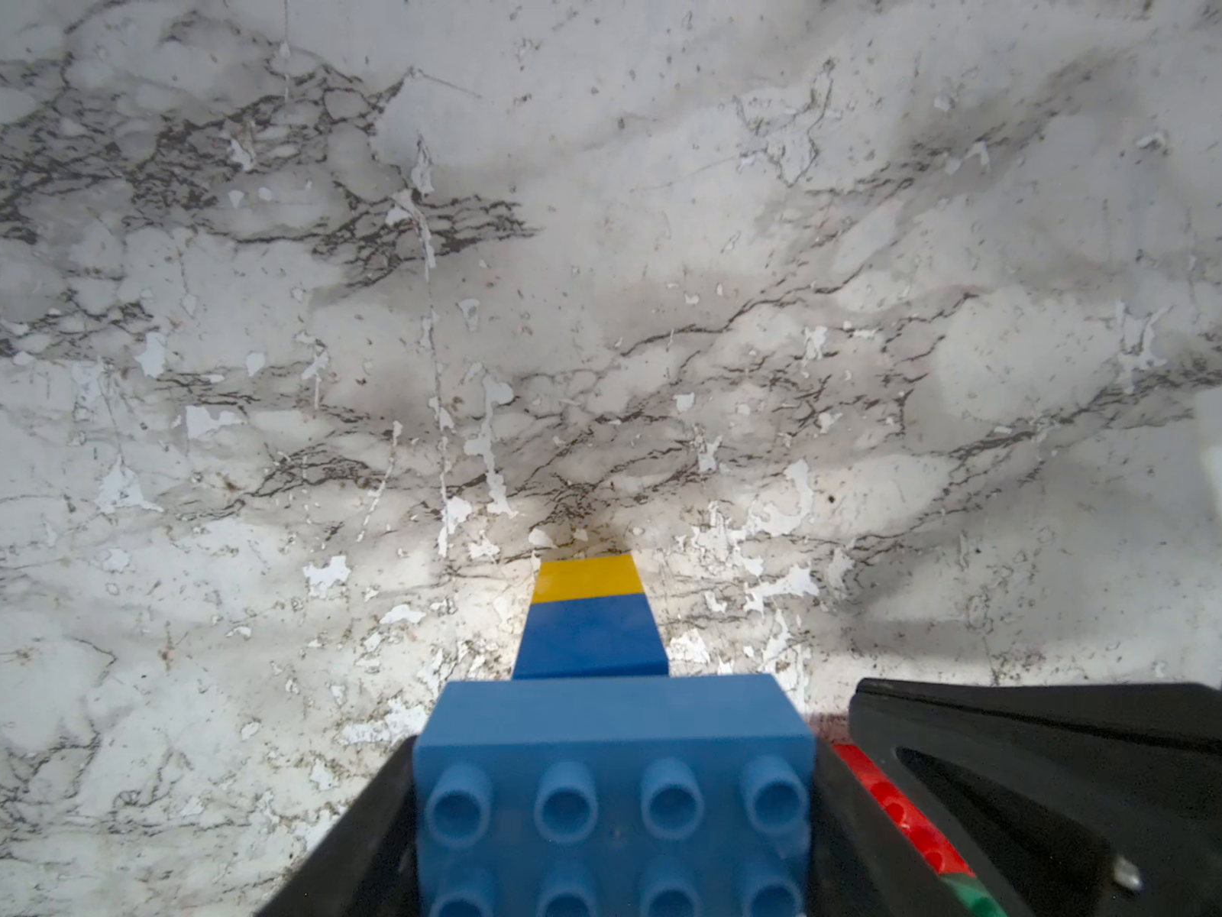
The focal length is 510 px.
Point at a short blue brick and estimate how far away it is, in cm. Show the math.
Pixel: (583, 638)
Endpoints: (523, 637), (659, 633)
Span in the image = √((659 - 523)² + (637 - 633)²) = 136 px
Real span ≈ 3.3 cm
Distance from the camera = focal length × real span / span in the image = 510 × 3.3 / 136 = 12.4 cm
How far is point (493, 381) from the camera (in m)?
0.169
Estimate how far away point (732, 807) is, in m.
0.078
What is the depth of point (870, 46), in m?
0.164
